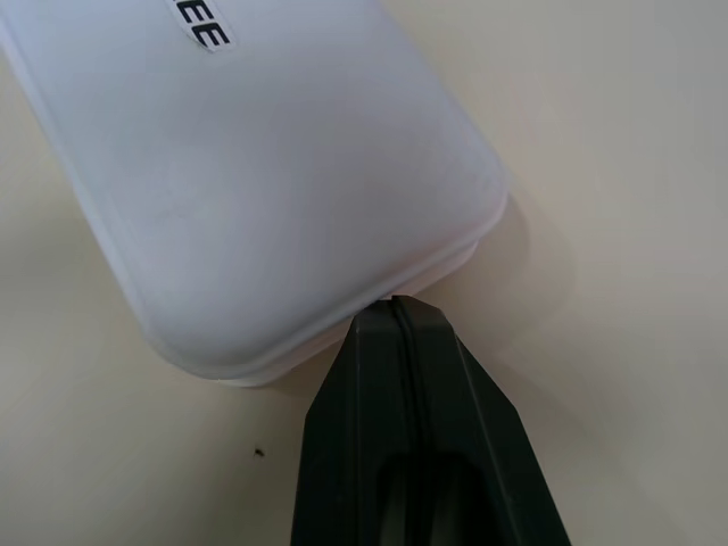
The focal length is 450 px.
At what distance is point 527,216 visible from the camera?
117 millimetres

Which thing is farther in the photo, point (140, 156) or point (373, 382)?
point (140, 156)

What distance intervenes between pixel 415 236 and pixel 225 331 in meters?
0.039

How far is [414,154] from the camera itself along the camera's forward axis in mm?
94

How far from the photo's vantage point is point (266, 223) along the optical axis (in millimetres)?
85

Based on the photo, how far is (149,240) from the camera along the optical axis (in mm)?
82

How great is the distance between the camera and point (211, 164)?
89 millimetres

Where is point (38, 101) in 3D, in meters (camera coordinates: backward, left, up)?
(-0.093, 0.067, 0.036)

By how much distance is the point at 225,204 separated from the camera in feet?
0.282

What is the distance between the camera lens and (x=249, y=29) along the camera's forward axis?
4.09 inches

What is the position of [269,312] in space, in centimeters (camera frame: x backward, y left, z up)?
(-7.9, 1.6, -0.7)

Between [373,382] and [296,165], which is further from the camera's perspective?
[296,165]

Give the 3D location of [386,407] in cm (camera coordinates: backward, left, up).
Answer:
(-6.1, -0.4, -1.8)

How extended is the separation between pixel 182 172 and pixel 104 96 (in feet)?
0.086

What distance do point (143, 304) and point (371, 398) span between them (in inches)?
1.77

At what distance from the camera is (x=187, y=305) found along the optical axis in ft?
0.257

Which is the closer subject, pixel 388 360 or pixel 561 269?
pixel 388 360

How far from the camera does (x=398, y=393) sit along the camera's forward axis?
6.3cm

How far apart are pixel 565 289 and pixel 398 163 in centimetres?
5.4

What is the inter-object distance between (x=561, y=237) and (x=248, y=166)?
0.080m
